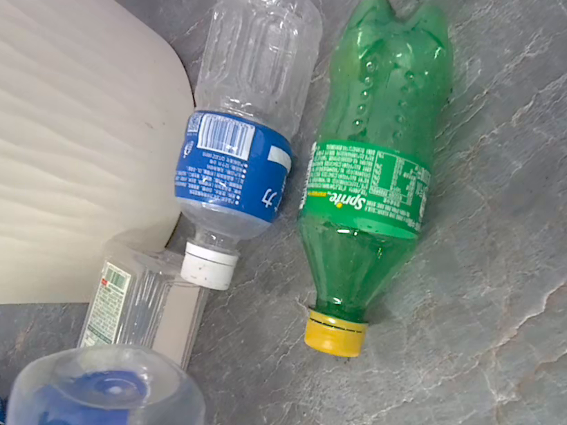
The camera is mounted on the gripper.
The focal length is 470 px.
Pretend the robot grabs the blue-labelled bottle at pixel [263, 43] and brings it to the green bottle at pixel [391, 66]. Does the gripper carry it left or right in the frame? right
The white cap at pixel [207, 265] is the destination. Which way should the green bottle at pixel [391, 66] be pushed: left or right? left
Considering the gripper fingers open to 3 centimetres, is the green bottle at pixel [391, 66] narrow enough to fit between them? no
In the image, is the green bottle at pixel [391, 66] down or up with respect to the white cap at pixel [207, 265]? up
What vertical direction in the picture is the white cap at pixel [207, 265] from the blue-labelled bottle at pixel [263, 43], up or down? down
